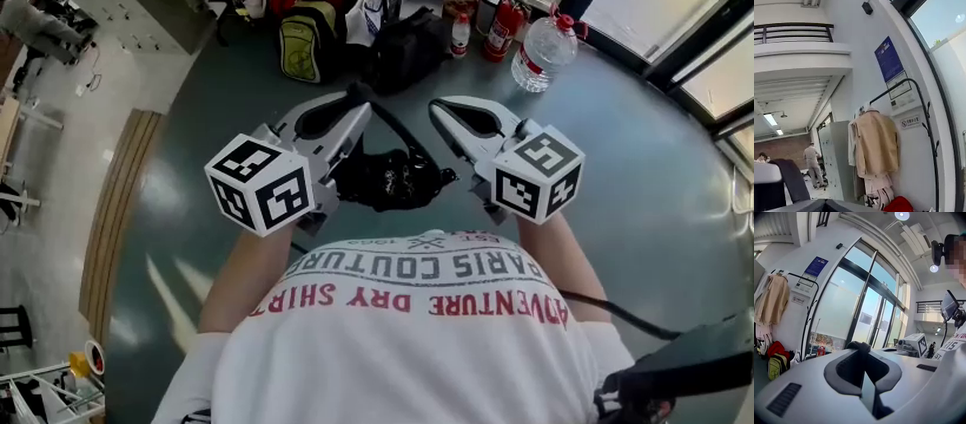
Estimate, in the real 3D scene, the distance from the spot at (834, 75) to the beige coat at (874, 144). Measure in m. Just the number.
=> 1.9
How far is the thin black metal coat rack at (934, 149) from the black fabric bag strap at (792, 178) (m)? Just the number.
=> 1.0
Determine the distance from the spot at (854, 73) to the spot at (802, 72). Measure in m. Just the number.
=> 0.9
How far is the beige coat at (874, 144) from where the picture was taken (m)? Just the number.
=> 1.3
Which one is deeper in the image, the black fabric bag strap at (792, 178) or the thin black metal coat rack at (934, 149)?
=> thin black metal coat rack
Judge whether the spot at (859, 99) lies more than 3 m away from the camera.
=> no
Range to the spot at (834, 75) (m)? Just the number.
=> 2.8
